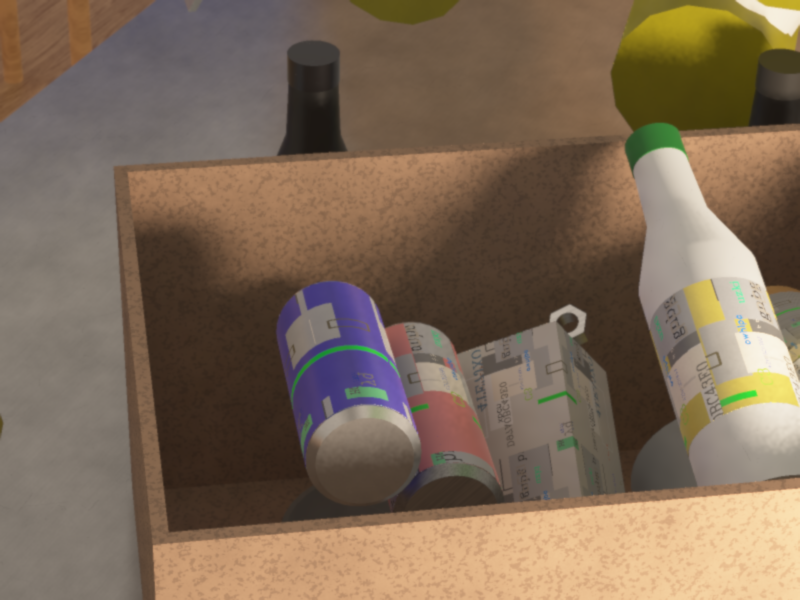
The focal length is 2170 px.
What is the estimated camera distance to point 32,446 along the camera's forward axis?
1.29 m

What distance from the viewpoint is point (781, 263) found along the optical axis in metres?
1.24

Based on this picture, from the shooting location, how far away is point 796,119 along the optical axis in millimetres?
1235

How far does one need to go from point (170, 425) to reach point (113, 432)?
8.4 centimetres

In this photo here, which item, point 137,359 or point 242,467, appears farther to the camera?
point 242,467

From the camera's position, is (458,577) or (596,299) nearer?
(458,577)

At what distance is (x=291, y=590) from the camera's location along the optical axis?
3.026ft

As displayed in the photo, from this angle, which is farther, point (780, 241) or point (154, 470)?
point (780, 241)

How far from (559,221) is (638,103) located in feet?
0.51

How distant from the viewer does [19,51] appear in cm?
319.3

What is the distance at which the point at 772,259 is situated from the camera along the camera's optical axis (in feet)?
4.05

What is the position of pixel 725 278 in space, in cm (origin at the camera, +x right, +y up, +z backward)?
(15.6, 1.0, -104.0)

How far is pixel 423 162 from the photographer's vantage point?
115.8 cm

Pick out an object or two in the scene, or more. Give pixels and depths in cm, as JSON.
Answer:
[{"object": "can", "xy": [347, 395], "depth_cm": 97.8}]

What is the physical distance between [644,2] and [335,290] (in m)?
0.35

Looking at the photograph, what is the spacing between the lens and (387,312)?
3.974 feet

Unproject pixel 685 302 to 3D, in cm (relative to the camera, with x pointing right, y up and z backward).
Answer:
(13.7, -0.1, -103.7)

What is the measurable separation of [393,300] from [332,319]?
0.17 metres
